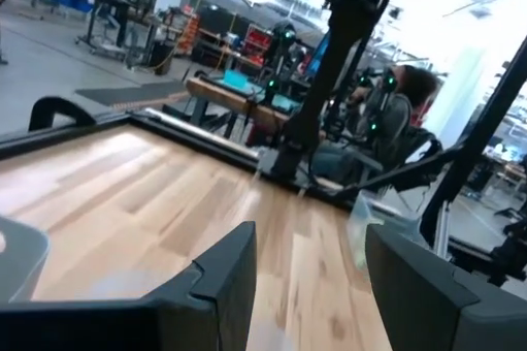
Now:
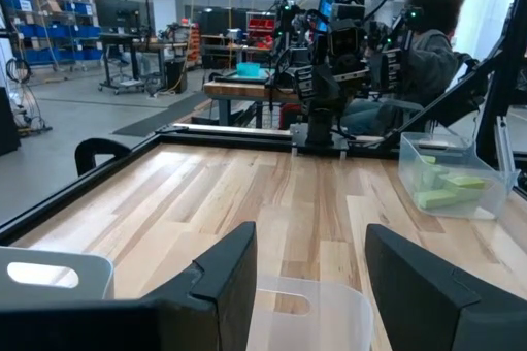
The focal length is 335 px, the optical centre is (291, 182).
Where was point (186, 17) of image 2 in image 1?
[190, 5]
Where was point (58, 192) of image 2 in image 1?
[2, 141]
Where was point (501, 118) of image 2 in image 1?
[447, 203]
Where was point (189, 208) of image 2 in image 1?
[139, 199]
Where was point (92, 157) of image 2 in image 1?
[51, 115]
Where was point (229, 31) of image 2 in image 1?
[227, 35]
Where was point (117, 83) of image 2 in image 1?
[96, 42]
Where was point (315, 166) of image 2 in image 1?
[272, 195]
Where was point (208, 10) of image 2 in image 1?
[214, 8]
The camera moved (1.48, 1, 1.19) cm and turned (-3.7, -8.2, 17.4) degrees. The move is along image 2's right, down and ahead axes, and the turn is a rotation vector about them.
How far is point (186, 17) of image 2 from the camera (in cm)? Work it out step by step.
Match in image 1: (190, 5)
Lens distortion: small
Without the rotation = (190, 5) rotated by (3.7, 8.2, -17.4) degrees = (187, 16)
Disparity in x = 187 − 186 = 1 px, too small to triangulate
Depth by eye ≈ 448.5 cm
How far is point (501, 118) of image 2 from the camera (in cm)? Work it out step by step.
Match in image 1: (447, 203)
Lens distortion: small
Without the rotation = (447, 203) rotated by (3.7, 8.2, -17.4) degrees = (505, 123)
Disparity in y = 123 − 118 = 5 px, too small to triangulate
Depth by eye ≈ 71.2 cm
